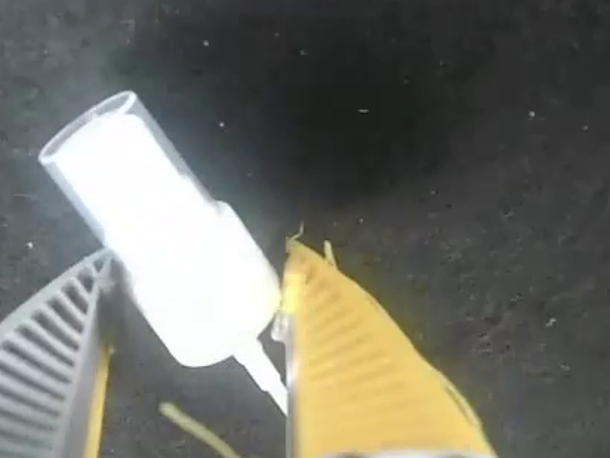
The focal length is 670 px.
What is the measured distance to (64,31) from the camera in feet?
0.352

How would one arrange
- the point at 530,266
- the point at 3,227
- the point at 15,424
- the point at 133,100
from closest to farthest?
the point at 15,424 → the point at 133,100 → the point at 3,227 → the point at 530,266

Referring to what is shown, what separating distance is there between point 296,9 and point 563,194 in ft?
0.238

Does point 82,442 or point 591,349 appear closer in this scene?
point 82,442

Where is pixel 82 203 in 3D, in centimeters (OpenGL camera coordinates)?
(-3.8, 0.4, -11.1)

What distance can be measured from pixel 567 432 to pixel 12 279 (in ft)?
0.505

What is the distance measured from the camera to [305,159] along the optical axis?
0.132m

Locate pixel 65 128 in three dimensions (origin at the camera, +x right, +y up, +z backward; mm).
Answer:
(-43, 18, -117)

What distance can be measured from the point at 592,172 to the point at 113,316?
0.101 meters

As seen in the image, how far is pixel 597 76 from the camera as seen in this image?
134 mm

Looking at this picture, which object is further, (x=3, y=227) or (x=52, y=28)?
(x=3, y=227)

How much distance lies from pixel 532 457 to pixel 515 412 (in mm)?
22

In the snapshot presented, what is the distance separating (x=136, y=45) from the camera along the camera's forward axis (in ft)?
0.365

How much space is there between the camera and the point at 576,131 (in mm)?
141

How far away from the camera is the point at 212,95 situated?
12.0 cm

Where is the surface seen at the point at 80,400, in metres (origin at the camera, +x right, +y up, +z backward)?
(-0.031, -0.024, -0.094)

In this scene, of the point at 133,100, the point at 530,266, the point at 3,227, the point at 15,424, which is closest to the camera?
the point at 15,424

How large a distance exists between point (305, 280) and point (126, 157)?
39mm

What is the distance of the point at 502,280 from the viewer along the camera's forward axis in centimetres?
16.2

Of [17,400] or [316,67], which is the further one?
[316,67]

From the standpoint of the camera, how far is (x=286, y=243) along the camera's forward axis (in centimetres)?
14.3

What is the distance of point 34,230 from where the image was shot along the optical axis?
0.130 m

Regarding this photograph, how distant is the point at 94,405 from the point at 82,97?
0.172 feet
